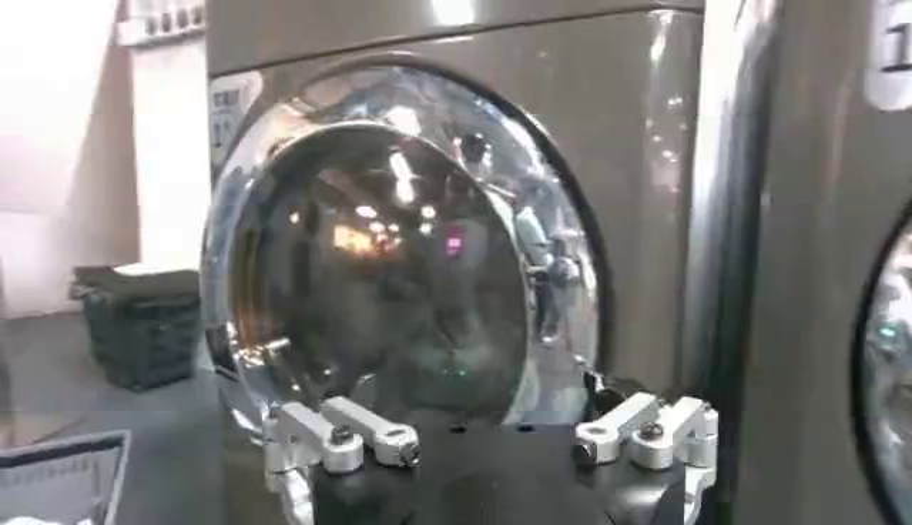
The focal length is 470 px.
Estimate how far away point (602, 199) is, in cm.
48.0
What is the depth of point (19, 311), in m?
2.67
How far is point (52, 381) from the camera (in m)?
1.78
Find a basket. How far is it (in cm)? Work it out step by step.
Location: (140, 308)
Edges: (134, 276), (134, 390)
Size in the image = 390 - 276 = 114 px
Actual size ≈ 41.2 cm
Distance from the camera = focal length · actual size / size in the image = 470 · 41.2 / 114 = 169.9 cm
